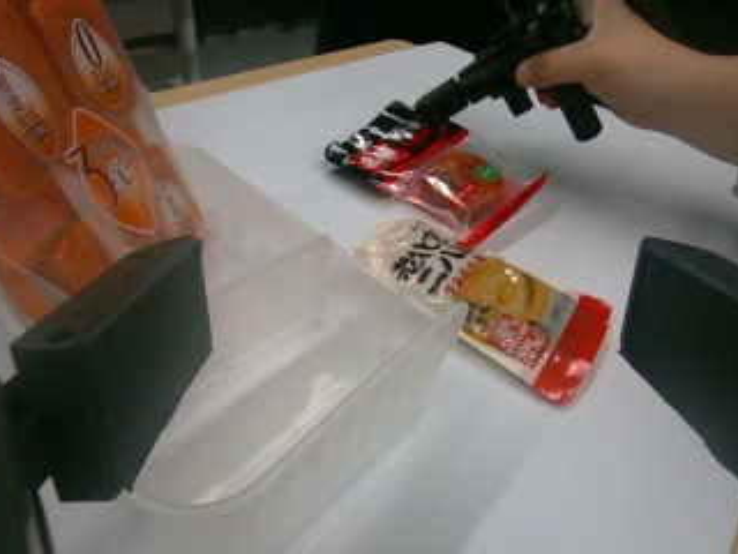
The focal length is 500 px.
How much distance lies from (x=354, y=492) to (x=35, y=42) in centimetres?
22.2

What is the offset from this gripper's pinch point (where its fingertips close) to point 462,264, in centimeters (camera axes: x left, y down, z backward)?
(-4.6, -1.0, -20.7)

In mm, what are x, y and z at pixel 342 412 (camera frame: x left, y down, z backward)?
(8, 39, -146)

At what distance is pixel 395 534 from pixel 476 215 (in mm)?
234

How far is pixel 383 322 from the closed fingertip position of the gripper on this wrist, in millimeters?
135

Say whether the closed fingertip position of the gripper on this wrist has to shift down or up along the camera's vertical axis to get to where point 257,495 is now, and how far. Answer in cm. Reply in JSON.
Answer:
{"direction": "down", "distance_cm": 5.3}

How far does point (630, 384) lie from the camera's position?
11.03 inches

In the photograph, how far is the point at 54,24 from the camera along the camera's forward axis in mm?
206

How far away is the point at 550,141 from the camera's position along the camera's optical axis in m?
0.503

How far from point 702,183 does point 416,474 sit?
1.416 feet

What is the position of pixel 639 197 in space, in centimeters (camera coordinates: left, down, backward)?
(-24.3, -7.1, -43.9)

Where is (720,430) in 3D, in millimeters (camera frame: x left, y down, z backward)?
(-55, 24, -76)

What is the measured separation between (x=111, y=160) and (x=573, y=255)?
0.302m

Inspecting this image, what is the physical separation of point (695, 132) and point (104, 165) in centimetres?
37.5

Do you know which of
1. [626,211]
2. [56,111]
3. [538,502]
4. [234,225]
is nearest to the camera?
[56,111]

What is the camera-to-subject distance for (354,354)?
0.256 meters

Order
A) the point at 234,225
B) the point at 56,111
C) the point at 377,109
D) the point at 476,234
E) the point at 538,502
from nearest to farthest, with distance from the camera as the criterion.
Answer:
the point at 56,111 < the point at 538,502 < the point at 234,225 < the point at 476,234 < the point at 377,109

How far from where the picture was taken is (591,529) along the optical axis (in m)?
0.218

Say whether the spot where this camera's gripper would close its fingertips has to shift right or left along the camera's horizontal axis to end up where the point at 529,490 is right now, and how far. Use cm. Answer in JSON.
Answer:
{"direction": "right", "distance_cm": 6.1}

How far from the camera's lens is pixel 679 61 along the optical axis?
0.333 m

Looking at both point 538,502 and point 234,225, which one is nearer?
point 538,502

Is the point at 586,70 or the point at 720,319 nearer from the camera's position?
the point at 720,319

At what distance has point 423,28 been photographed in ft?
4.432

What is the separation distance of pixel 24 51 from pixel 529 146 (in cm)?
41.8

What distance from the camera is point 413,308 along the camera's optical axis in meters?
0.238

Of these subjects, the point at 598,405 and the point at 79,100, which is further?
the point at 598,405

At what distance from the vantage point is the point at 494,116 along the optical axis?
531mm
